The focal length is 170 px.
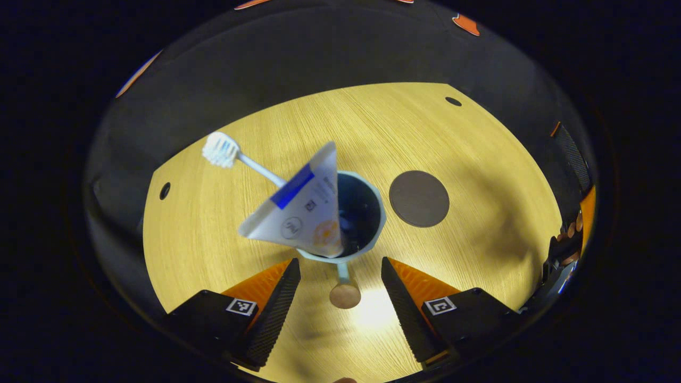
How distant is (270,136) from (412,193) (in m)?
0.311

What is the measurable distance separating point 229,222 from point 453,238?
376 mm

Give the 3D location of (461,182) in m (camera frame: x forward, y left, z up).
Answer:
(0.259, -0.224, 0.027)

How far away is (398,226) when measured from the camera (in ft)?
0.772

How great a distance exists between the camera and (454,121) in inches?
13.05

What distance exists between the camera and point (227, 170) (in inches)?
11.72

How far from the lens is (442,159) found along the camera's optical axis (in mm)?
282

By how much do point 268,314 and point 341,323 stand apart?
0.181 metres

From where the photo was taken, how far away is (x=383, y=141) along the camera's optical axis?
307 millimetres

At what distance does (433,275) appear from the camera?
199 millimetres

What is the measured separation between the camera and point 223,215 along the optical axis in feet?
0.839

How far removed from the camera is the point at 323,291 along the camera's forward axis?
199mm

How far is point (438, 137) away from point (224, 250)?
0.487 m

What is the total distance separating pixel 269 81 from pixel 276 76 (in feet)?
0.065

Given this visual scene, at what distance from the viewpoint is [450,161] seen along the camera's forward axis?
278mm

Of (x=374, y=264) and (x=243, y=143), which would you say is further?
(x=243, y=143)

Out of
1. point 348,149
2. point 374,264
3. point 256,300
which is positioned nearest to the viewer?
point 256,300

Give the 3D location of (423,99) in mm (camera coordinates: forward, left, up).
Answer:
(369, -233, 305)

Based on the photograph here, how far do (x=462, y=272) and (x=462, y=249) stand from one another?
4.4cm

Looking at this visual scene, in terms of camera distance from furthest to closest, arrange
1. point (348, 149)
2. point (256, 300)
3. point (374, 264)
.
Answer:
point (348, 149), point (374, 264), point (256, 300)

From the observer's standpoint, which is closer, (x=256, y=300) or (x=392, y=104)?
(x=256, y=300)

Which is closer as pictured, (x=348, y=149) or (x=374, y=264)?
(x=374, y=264)

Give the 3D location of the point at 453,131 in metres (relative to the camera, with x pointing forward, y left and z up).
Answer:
(0.315, -0.267, 0.172)
